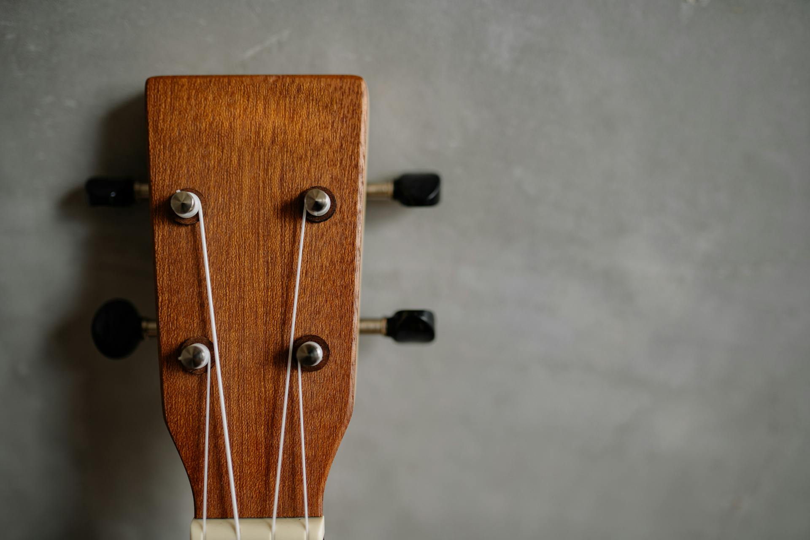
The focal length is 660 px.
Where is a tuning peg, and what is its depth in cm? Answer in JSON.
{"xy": [403, 326], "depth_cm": 19.1}
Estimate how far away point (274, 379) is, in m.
0.18
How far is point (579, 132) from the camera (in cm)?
21.2
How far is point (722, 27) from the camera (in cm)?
21.0
